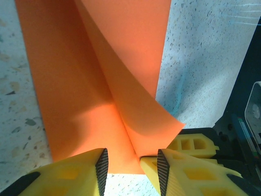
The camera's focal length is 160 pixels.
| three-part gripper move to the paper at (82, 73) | 1.1 in left / 1.8 in up / 0.5 in forward. |
